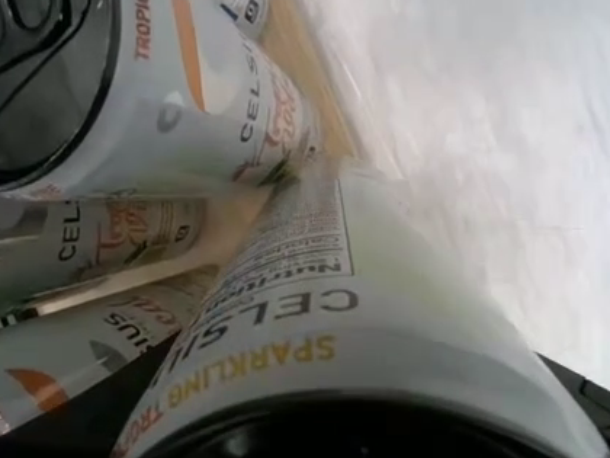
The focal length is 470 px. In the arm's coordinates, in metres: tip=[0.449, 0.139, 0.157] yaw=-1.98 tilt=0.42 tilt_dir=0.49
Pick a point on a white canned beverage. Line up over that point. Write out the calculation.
White canned beverage: at (343, 327)
Where the gripper would land: (317, 340)
Gap right in the image ≈ 0.014 m
Gap up in the image ≈ 0.015 m
Image right, in the arm's axes = (cos(yaw), sin(yaw)) = (cos(-1.98), sin(-1.98)) = (-0.398, -0.917)
Image up, in the arm's axes = (-sin(yaw), cos(yaw)) = (0.917, -0.398)
Move = gap right · image right + gap up · image up = 0.014 · (-0.398, -0.917) + 0.015 · (0.917, -0.398) = (0.008, -0.019) m
New position = tip + move = (0.449, 0.139) + (0.008, -0.019) = (0.457, 0.120) m
Distance to move = √(0.008² + (-0.019)²) = 0.021 m
Lined up before the move (within 0.02 m)? 0.021 ≥ 0.02, so no
